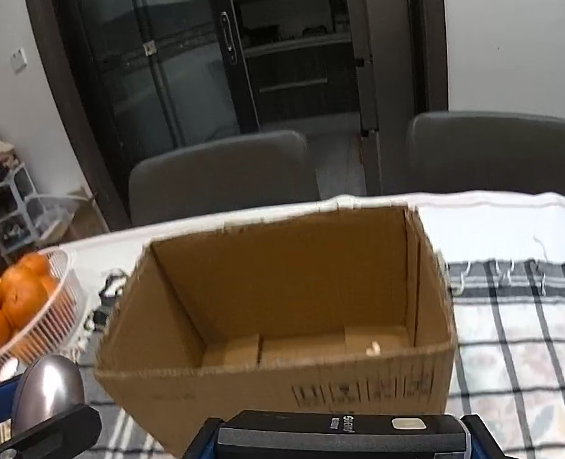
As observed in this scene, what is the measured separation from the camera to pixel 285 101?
3313mm

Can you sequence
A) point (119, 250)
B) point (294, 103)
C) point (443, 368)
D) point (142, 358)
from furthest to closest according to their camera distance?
1. point (294, 103)
2. point (119, 250)
3. point (142, 358)
4. point (443, 368)

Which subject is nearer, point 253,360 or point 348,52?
point 253,360

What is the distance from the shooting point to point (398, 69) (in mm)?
1441

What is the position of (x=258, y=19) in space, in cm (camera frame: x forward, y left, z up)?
(320.2, 28.3, 195.7)

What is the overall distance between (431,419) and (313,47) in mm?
3363

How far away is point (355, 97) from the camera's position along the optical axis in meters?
3.195

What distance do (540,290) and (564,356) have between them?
10.0 centimetres

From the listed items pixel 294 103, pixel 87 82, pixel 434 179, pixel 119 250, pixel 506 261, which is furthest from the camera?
pixel 294 103

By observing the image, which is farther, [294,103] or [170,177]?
[294,103]

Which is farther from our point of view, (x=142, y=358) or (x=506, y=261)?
(x=506, y=261)

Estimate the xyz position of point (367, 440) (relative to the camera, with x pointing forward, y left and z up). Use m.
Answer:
(0.086, -0.021, -0.053)

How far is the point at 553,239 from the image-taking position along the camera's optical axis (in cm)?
45.0

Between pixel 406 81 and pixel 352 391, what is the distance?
1519mm

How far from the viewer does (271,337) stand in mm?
394

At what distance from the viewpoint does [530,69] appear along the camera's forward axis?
1.107 metres

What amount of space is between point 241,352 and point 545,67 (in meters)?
1.405

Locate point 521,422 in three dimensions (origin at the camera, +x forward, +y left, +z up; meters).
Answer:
(0.255, -0.205, -0.159)

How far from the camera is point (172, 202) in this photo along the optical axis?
2.355 feet

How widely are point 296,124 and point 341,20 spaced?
1063 millimetres

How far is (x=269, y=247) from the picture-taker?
1.087ft

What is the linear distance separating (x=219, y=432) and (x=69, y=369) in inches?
3.27

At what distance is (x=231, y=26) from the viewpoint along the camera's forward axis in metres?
1.335
